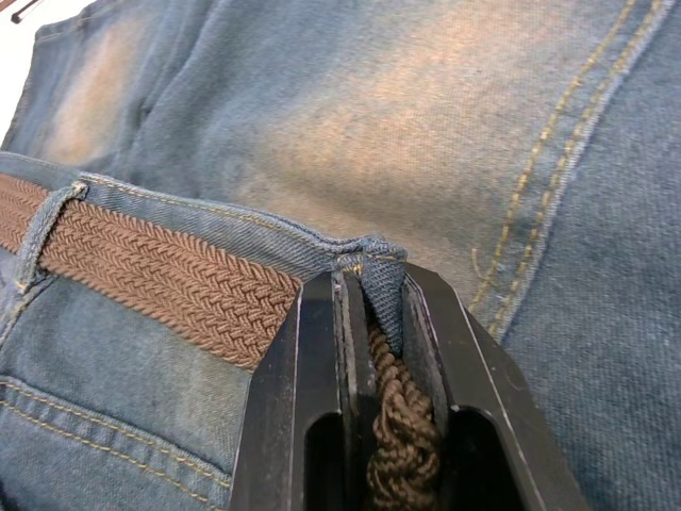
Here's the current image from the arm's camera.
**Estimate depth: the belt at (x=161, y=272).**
4.6 in

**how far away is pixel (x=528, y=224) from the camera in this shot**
3.8 in

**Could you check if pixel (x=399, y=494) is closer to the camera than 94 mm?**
yes

